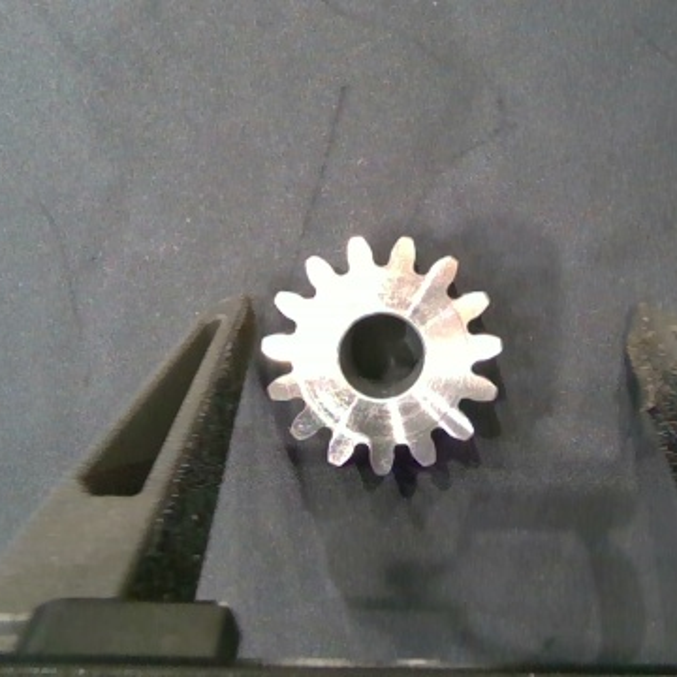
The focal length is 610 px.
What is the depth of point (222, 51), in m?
0.129
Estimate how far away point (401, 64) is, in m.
0.128
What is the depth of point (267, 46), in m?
0.129
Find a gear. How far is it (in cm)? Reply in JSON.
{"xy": [380, 350], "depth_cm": 12.8}
